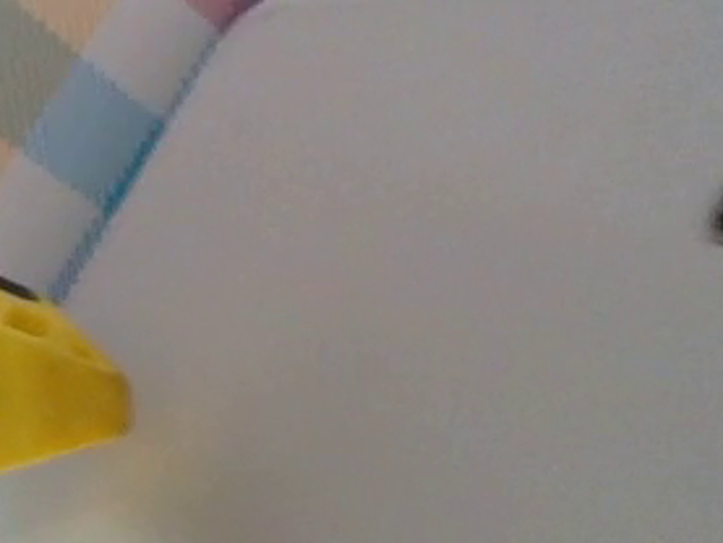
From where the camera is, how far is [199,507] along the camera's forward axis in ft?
0.77

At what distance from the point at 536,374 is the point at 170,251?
13.5 centimetres

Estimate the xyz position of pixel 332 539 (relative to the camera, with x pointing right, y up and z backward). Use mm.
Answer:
(-6, -54, -206)

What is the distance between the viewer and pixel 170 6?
0.82 metres

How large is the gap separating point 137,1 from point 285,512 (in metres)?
0.65

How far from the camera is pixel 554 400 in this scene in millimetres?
196

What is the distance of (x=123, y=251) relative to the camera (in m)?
0.32

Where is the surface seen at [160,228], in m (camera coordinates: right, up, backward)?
(-0.062, 0.013, -0.311)

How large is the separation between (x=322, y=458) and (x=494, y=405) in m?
0.04

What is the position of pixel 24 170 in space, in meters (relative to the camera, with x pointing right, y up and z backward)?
(-0.259, 0.078, -0.771)

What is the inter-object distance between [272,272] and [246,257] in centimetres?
1.4

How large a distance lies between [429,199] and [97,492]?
112 millimetres

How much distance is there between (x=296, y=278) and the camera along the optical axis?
0.26 m

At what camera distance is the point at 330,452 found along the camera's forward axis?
8.65 inches

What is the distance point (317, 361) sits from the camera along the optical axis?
0.24m

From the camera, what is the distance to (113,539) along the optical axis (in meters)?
0.24

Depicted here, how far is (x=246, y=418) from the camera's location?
0.24 metres
